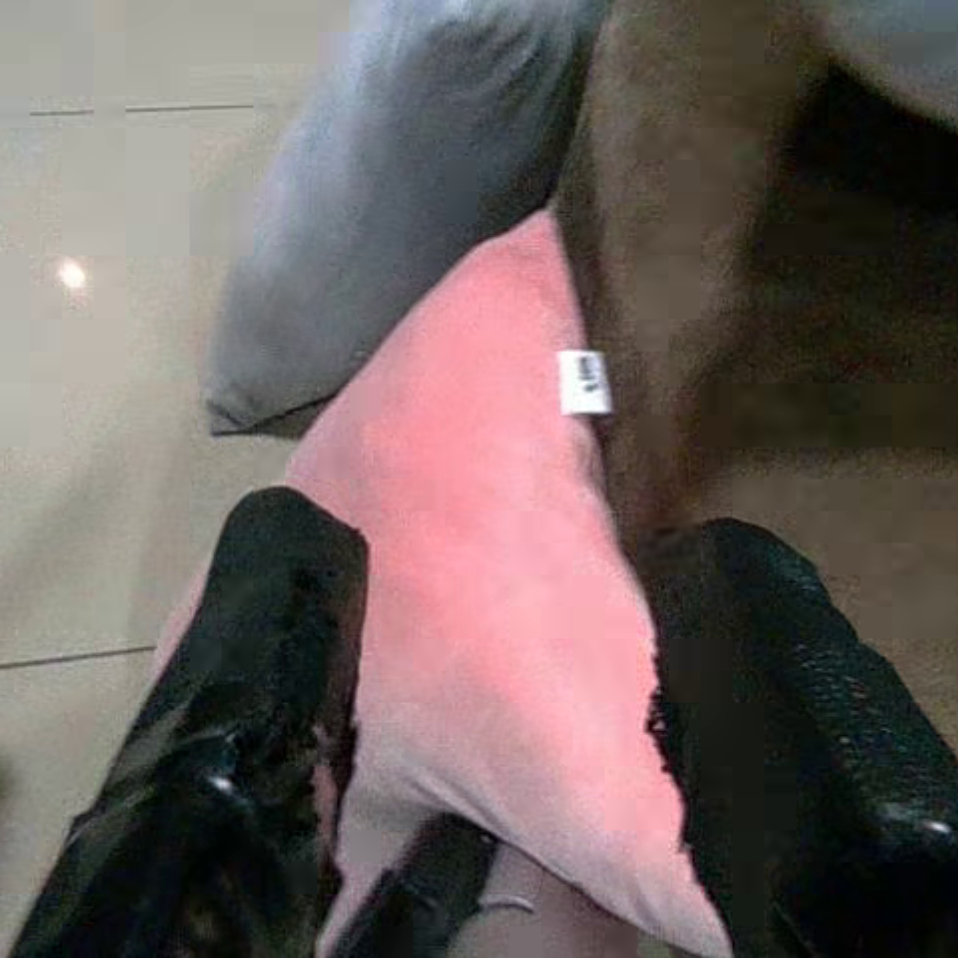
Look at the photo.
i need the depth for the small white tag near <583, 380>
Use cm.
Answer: 30 centimeters.
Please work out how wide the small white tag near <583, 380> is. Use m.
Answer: 0.02 meters.
